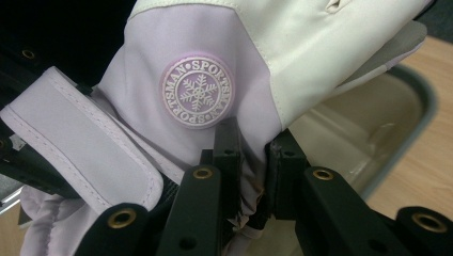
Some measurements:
Input: Okay, the tray versus the glove: which one's closer to the camera?
Output: The glove.
Input: What is the depth value of the round snowflake badge? Use inches.
Output: 3.4 inches.
Input: With the gripper opened to 0.5 inches, will the round snowflake badge fit between the fingers?
Output: No.
